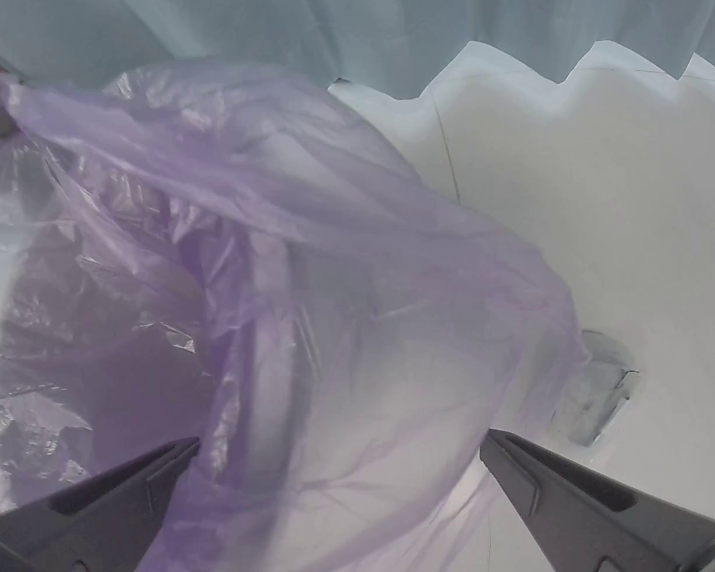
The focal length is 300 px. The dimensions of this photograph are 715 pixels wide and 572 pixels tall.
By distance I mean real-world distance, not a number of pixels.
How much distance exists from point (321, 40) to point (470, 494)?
49.9cm

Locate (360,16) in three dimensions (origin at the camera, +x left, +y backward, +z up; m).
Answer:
(-0.006, -0.262, 0.291)

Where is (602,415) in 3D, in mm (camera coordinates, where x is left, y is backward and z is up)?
(-160, -155, -82)

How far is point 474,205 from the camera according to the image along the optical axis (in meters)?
0.311

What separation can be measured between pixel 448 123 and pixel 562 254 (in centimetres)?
21.0

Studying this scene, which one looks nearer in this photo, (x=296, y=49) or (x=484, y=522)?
(x=484, y=522)

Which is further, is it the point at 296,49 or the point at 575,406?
the point at 296,49

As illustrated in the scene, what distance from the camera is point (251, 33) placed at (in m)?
0.237

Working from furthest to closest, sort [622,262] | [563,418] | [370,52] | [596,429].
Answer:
1. [370,52]
2. [622,262]
3. [563,418]
4. [596,429]

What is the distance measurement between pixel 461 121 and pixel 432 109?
4.4 cm

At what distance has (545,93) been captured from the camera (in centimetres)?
31.9

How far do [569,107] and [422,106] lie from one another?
0.631 feet

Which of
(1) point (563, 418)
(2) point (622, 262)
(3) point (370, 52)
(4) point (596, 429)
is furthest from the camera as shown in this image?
(3) point (370, 52)

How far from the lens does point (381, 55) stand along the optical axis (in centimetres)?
29.3

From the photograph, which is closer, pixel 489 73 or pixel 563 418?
pixel 563 418

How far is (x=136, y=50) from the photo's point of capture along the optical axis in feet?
0.861

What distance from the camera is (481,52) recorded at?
1.222 feet

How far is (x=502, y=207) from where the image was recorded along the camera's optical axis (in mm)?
301

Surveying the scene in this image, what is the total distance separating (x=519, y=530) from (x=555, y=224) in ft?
0.951

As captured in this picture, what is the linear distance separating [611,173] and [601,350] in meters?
0.201

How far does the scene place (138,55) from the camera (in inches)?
10.55

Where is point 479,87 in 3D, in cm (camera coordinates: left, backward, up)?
(-16.8, -35.3, 27.0)

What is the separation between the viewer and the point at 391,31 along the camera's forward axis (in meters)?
0.258
